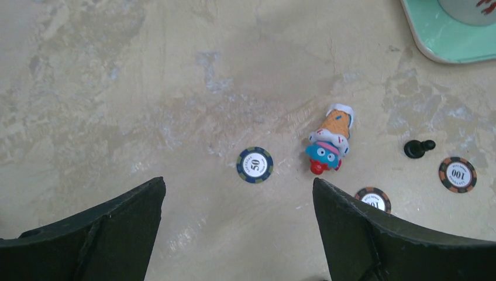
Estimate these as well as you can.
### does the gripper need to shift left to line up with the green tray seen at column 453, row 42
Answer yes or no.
No

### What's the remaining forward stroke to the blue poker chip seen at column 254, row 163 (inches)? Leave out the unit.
3

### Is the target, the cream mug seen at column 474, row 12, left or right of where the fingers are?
right

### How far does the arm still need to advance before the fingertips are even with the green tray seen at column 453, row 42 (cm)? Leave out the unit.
22

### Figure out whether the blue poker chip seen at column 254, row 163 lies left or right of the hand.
right

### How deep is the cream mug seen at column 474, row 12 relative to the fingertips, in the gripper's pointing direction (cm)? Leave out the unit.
24

